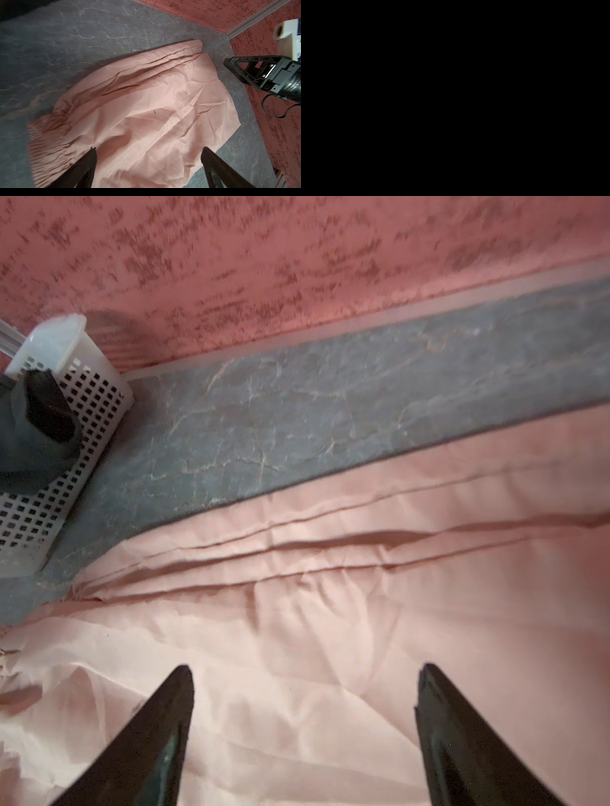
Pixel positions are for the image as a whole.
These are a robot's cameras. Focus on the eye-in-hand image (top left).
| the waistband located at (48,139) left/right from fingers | Left 12.5 centimetres. |
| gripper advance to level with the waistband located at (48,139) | 3.4 centimetres. |
